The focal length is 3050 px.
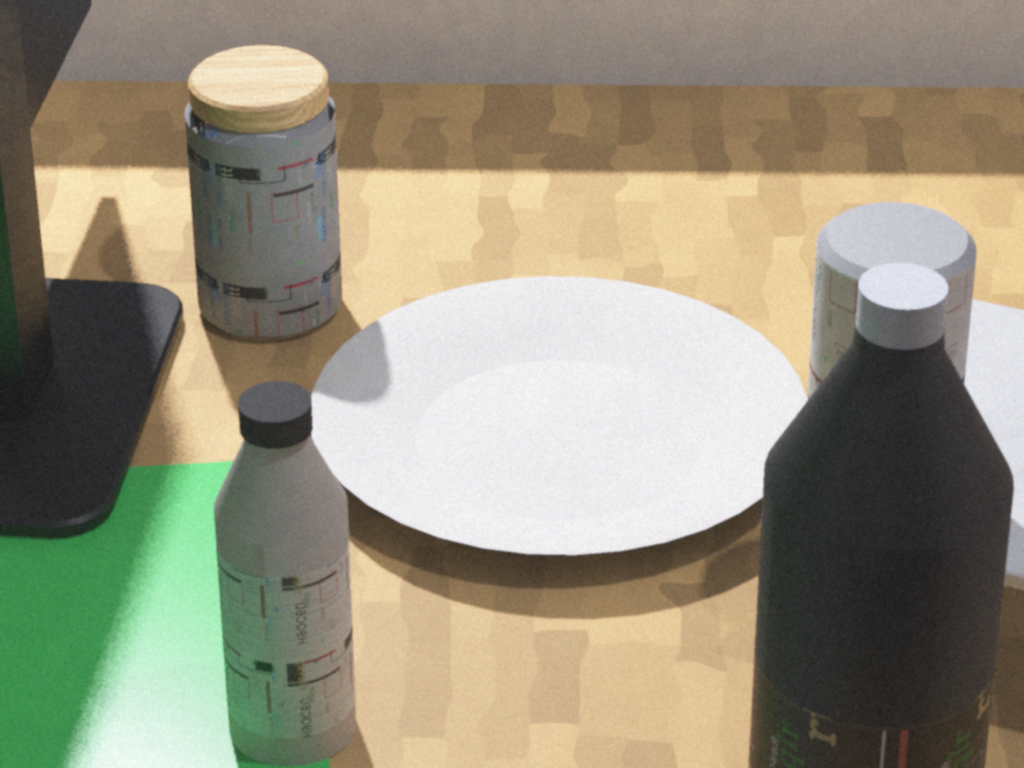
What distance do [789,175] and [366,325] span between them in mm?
282

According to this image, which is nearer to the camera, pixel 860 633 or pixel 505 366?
pixel 860 633

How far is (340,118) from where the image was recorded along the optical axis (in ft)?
5.858

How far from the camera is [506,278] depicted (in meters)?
1.634

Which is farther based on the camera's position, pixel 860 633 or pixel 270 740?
pixel 270 740

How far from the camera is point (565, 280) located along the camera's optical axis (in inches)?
62.55

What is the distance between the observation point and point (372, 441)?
1.485 metres

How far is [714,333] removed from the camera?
155.3cm

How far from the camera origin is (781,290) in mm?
1623

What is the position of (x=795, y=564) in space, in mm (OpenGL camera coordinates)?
(99, -63, -1060)

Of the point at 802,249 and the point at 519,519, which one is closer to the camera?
the point at 519,519

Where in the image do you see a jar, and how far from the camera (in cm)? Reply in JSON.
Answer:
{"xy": [264, 192], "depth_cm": 152.8}

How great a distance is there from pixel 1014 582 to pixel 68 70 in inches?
30.51

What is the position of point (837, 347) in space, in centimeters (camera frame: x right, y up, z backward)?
(13.5, 1.5, -126.5)

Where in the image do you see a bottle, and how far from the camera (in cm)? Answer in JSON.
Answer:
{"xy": [284, 586], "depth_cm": 124.6}

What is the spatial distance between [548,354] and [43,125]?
0.389 metres

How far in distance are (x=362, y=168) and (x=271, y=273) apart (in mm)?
196

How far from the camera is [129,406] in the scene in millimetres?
1512

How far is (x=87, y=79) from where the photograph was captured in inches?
71.88
